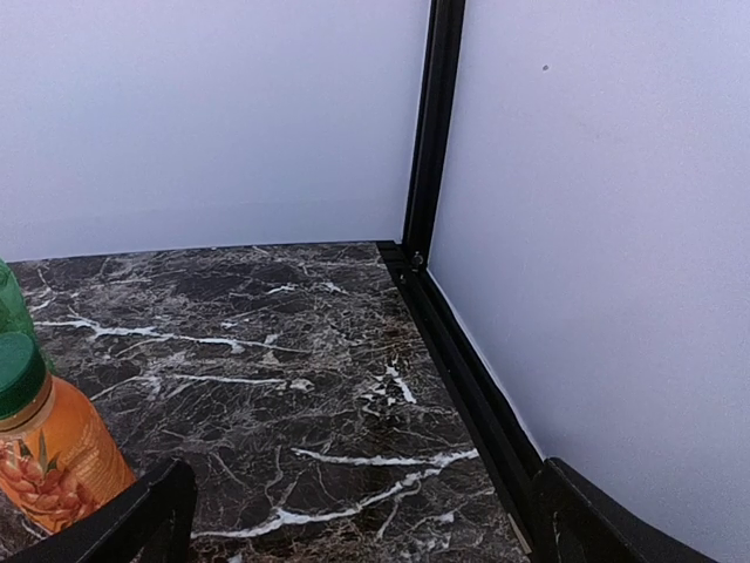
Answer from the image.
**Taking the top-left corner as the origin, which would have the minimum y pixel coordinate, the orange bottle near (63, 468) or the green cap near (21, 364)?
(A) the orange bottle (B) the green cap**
(B)

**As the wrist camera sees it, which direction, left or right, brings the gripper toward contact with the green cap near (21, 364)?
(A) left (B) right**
(A)

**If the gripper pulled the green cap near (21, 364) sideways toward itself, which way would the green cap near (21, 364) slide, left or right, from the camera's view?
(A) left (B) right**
(B)

